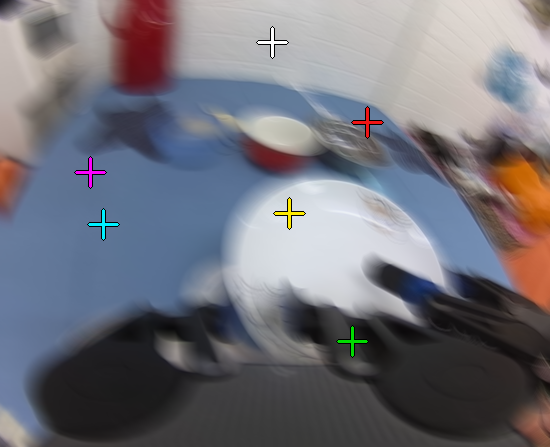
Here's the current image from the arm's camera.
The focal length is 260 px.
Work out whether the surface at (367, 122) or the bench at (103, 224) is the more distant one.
The surface at (367, 122).

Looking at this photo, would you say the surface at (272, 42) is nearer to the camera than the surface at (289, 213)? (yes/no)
No.

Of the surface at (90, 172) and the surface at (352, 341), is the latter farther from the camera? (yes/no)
No.

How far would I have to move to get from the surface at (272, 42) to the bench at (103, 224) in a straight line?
About 0.61 m.

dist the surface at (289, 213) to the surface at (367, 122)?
About 0.54 m.

